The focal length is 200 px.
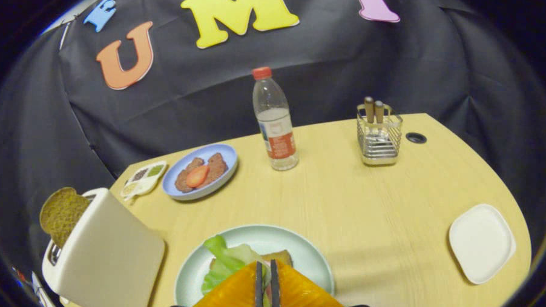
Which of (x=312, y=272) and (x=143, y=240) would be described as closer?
(x=312, y=272)

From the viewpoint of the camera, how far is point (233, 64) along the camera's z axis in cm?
60.7

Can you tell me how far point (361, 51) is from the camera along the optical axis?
54.6 cm

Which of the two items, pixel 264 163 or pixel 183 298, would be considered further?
pixel 264 163

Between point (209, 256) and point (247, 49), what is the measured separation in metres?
0.678

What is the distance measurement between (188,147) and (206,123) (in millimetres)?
148

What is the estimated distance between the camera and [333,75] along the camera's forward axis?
2.008ft

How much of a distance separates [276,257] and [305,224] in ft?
0.282

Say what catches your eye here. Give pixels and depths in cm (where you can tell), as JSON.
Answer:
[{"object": "wooden table", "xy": [361, 209], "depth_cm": 27.8}, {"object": "white square tray", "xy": [481, 243]}, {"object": "wire cutlery holder", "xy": [378, 137]}, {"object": "pale green plate", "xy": [308, 252], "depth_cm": 21.4}, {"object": "brown bread slice", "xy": [281, 256]}, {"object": "water bottle", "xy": [273, 122]}]

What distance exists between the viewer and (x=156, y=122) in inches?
27.40

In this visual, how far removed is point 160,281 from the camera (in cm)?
21.0

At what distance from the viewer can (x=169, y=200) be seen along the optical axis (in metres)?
0.424

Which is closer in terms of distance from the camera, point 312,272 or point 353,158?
point 312,272

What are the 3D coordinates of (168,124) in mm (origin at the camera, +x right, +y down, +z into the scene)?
(-421, -148, 707)

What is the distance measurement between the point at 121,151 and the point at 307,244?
948 millimetres

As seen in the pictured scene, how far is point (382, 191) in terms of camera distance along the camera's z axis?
0.986 feet

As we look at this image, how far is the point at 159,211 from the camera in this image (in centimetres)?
39.2

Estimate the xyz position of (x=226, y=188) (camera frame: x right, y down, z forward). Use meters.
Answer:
(-0.102, 0.087, 0.415)
